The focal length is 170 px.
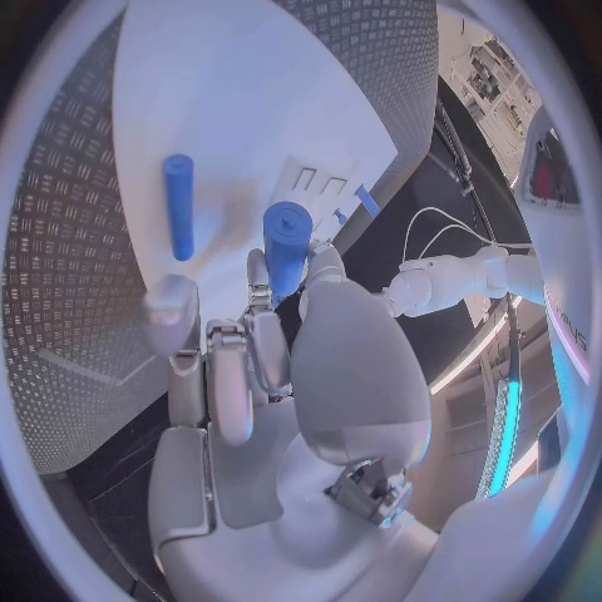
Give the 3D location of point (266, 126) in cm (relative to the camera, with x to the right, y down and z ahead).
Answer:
(-1.7, -8.1, 7.8)

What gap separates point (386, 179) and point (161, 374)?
57.8 centimetres

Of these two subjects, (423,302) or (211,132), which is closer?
(211,132)

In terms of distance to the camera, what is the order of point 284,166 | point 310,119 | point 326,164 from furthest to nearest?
1. point 326,164
2. point 284,166
3. point 310,119

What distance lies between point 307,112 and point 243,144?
0.048 meters

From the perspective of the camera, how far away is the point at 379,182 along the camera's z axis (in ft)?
1.039

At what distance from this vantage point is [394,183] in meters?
0.422

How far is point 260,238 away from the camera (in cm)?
16.9

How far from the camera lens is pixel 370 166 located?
21.2cm

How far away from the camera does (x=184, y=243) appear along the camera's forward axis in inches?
3.20

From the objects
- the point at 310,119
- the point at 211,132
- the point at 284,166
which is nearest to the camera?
the point at 211,132

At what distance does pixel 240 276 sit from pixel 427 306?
394mm

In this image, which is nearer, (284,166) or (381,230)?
(284,166)

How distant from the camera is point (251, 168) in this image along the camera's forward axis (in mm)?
96

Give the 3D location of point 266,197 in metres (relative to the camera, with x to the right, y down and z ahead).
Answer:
(-0.024, -0.068, 0.128)

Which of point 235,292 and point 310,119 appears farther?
point 235,292

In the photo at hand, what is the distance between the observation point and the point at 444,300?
310 millimetres

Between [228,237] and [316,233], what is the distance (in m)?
0.166

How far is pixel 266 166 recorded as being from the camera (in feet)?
0.338

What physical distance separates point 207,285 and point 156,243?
0.258ft

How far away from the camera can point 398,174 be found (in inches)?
14.76

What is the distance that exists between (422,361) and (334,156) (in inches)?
48.37

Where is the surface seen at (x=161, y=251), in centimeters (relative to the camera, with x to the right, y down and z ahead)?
(-8.6, -2.5, 8.7)
